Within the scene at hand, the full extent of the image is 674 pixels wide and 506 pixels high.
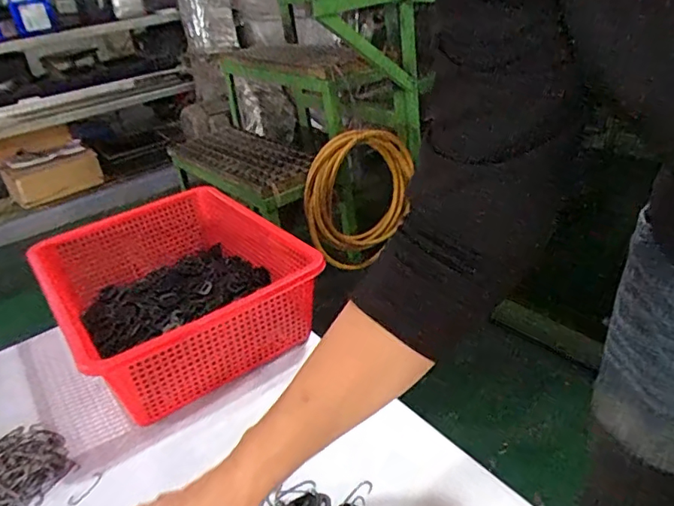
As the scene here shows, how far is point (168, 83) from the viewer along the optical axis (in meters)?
2.543

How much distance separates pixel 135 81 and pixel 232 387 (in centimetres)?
227.1

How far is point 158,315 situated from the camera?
694 mm

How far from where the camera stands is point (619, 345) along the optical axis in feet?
1.583

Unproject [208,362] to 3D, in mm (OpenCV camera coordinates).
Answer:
(-137, 116, 563)

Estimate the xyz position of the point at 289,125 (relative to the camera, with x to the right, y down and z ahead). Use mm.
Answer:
(-198, -534, 2220)

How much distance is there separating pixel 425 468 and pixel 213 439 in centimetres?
21.4

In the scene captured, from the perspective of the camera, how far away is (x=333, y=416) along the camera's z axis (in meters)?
0.362

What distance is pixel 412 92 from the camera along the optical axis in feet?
4.704

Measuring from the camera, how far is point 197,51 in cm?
230.4

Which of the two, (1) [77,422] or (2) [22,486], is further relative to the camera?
(1) [77,422]

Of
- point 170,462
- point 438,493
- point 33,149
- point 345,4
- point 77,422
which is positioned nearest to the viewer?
point 438,493

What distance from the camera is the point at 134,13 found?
228.8cm

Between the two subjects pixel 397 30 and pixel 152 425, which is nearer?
pixel 152 425

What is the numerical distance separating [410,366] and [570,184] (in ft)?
2.196

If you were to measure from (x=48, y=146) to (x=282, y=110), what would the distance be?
112.0 centimetres

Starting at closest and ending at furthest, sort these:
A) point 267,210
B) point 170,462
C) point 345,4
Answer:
point 170,462 → point 345,4 → point 267,210

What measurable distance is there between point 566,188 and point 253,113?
1489 millimetres

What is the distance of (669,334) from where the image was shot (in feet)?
1.347

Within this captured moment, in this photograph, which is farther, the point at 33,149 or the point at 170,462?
the point at 33,149

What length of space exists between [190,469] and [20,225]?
6.790ft

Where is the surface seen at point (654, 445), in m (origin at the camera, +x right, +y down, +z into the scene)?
(0.293, 0.177, 0.487)

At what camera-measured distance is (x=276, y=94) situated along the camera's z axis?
220.9 centimetres
